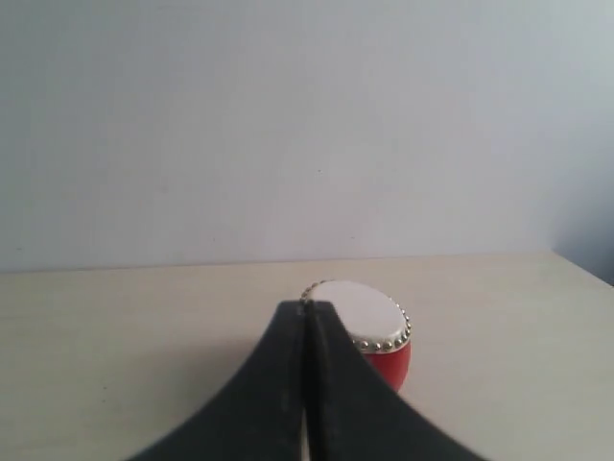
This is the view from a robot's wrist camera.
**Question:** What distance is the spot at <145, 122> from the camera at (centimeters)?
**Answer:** Close to 61.0 cm.

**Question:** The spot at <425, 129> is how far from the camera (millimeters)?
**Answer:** I'd say 784 mm.

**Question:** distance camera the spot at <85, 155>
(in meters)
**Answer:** 0.600 m or so.

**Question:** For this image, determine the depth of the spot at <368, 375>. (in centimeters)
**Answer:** I'd estimate 8.3 cm.

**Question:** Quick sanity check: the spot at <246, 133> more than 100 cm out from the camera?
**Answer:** Nope.

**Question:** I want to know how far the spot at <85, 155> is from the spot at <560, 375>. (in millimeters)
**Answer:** I'd say 686 mm.

